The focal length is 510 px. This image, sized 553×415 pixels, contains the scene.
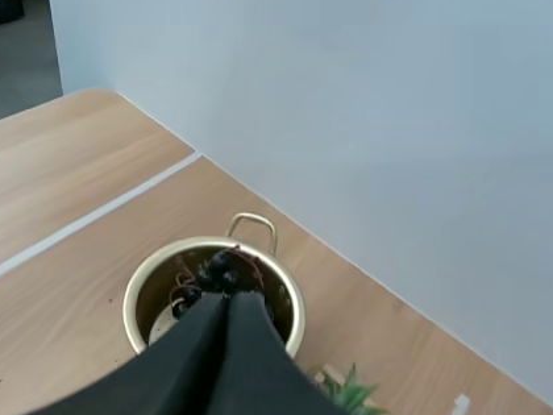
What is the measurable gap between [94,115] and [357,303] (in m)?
0.459

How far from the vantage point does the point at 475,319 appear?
564mm

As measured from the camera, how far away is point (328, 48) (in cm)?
51.3

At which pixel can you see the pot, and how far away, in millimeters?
(144,289), 489 millimeters

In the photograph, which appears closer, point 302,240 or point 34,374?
point 34,374

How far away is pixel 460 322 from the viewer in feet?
1.903

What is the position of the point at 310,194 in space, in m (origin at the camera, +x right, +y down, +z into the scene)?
(0.042, -0.017, 0.633)

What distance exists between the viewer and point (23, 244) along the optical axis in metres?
0.569

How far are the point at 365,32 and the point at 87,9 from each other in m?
0.453

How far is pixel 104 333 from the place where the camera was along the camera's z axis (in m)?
0.516

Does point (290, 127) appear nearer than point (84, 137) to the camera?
Yes

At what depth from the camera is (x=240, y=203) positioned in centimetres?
67.9

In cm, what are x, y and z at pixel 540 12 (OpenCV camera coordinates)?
(20.4, -15.0, 37.9)

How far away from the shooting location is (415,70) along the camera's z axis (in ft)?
1.531

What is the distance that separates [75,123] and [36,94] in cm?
119.9

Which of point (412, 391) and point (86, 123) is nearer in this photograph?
point (412, 391)

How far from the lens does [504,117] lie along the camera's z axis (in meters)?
0.436

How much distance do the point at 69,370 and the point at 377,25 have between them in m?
0.429
